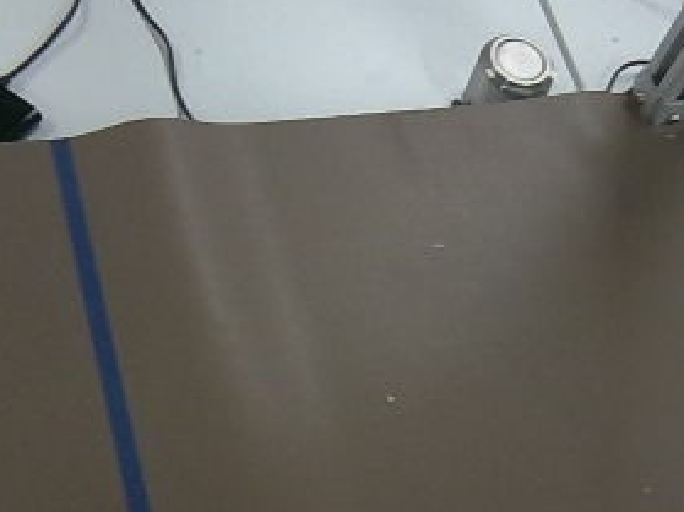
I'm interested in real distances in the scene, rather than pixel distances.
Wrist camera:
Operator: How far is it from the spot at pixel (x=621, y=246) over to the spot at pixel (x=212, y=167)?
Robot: 23.9 cm
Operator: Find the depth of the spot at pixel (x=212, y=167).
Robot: 65.4 cm
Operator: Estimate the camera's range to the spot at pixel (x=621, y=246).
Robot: 65.7 cm
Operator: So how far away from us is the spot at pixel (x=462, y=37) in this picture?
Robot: 87.2 cm
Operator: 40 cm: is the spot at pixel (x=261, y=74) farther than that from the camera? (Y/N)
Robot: Y
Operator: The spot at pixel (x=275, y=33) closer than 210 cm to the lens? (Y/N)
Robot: Y
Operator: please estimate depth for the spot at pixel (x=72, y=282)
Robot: 60.7 cm
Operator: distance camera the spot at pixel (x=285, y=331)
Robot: 60.4 cm
